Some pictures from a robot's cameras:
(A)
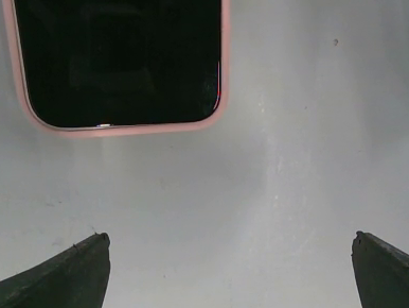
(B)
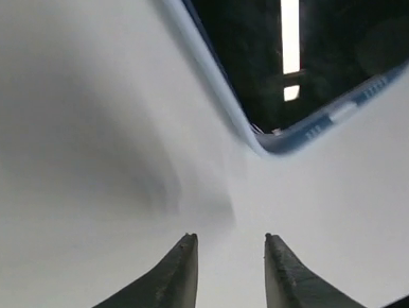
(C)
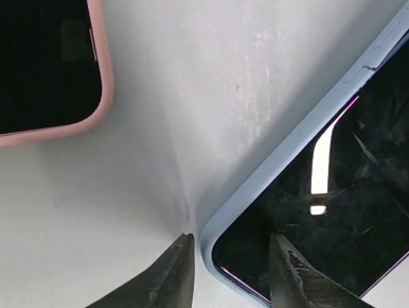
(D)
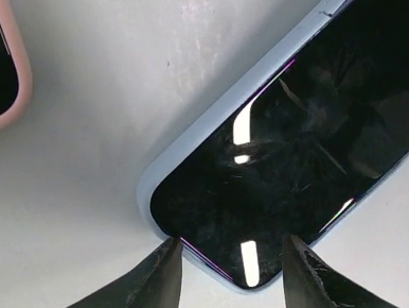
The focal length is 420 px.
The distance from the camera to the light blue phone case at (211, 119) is 14.5 cm.
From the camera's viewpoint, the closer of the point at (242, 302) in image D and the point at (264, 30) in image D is the point at (264, 30) in image D.
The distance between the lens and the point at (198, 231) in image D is 15.6 cm.
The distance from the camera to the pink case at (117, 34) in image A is 15.1 cm.
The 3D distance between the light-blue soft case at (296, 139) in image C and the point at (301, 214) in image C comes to 2.7 cm.
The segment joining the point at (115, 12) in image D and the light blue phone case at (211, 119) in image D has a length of 4.4 cm.
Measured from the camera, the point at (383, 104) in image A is 19.2 cm away.
